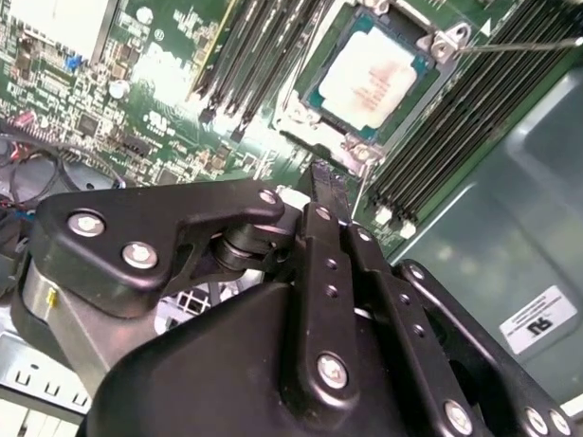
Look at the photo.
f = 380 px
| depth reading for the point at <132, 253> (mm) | 70 |
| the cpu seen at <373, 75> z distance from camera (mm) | 204 |
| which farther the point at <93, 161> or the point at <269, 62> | point at <93, 161> |
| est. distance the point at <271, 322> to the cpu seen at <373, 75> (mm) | 169 |
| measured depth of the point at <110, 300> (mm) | 67 |
